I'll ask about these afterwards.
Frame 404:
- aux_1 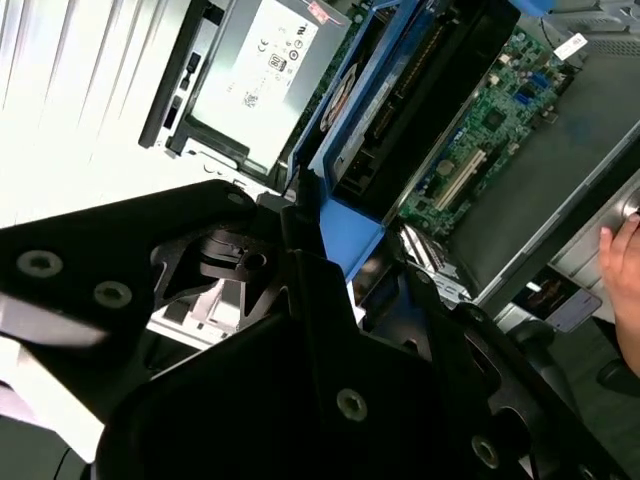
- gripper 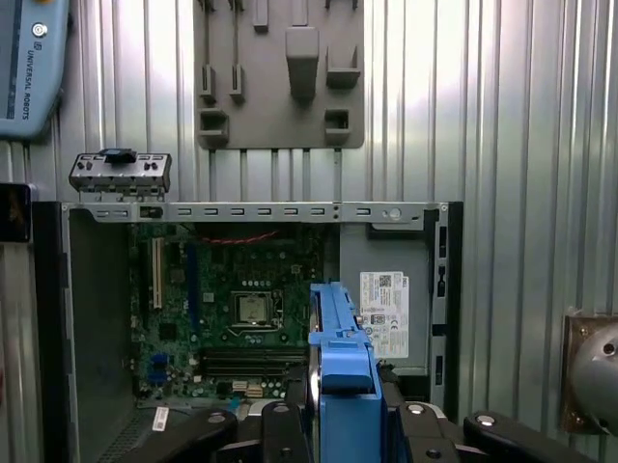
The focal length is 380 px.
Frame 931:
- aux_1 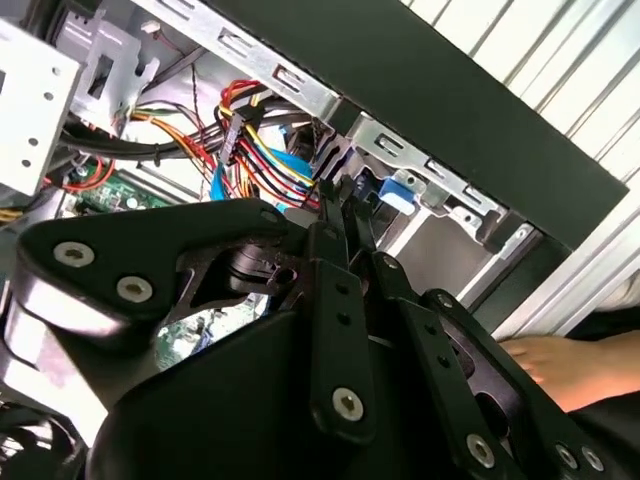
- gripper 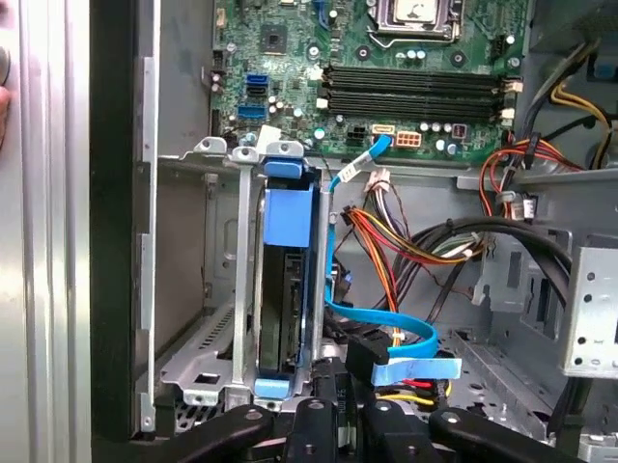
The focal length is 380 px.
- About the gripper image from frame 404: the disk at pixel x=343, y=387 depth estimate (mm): 128
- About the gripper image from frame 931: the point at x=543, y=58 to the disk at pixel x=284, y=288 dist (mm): 297
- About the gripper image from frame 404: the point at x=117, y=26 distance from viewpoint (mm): 473
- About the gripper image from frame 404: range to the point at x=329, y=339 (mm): 151
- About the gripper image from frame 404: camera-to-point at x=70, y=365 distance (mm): 330
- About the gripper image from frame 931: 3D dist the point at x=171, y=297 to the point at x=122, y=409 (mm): 87
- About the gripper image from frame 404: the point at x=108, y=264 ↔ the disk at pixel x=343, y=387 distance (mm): 367
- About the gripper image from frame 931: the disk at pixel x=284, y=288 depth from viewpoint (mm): 190
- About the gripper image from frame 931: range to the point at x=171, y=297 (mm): 255
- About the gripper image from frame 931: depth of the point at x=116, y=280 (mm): 171
